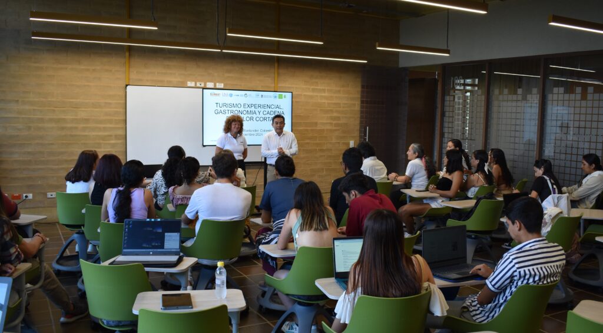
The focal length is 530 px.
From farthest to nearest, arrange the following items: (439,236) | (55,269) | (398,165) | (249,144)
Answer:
(398,165) → (249,144) → (55,269) → (439,236)

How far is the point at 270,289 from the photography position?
4867 millimetres

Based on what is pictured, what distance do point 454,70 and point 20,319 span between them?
9.27 meters

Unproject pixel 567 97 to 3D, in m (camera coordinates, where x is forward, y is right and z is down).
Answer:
(8.62, 4.35, -1.12)

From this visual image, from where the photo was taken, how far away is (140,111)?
8.92 meters

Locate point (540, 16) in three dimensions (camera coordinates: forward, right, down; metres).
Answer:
(8.83, 3.99, -2.51)

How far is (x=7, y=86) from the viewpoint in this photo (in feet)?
26.2

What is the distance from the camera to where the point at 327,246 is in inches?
151

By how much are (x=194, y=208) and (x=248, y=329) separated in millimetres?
1134

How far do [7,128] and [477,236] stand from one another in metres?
6.96

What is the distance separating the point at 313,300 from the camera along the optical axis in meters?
3.80

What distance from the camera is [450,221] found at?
557 cm

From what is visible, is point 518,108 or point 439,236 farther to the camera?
point 518,108

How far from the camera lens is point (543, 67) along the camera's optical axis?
895 centimetres

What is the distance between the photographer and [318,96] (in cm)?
1072

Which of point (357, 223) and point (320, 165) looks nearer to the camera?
point (357, 223)

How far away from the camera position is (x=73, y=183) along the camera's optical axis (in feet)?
19.4

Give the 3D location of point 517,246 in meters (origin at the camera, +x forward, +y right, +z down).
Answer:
(3.15, 1.29, 0.48)

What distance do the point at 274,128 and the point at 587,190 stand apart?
4640 millimetres

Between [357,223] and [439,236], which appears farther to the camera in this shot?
[357,223]

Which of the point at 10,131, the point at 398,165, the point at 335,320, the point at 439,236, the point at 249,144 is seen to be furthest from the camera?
the point at 398,165

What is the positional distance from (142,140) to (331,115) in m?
3.90

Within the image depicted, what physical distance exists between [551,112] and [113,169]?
284 inches
